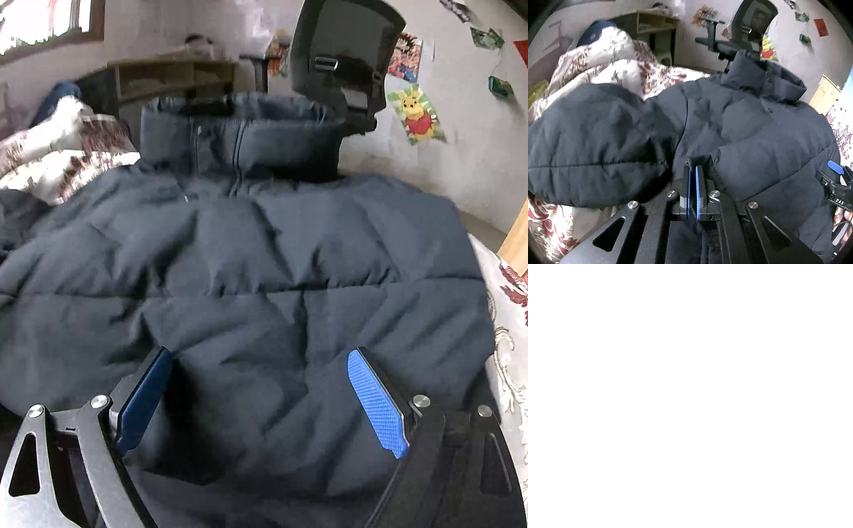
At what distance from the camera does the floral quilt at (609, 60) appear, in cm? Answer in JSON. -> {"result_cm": 26.9}
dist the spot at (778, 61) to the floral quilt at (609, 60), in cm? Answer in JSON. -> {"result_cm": 203.7}
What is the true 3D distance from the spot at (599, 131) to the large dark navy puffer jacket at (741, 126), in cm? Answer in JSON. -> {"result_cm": 19.7}
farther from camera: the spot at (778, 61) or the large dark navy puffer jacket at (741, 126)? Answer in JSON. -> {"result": "spot at (778, 61)"}
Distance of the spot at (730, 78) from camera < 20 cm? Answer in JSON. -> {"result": false}
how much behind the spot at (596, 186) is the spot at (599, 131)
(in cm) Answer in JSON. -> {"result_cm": 2.1}
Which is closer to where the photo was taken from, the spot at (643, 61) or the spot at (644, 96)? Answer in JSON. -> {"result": "spot at (644, 96)"}
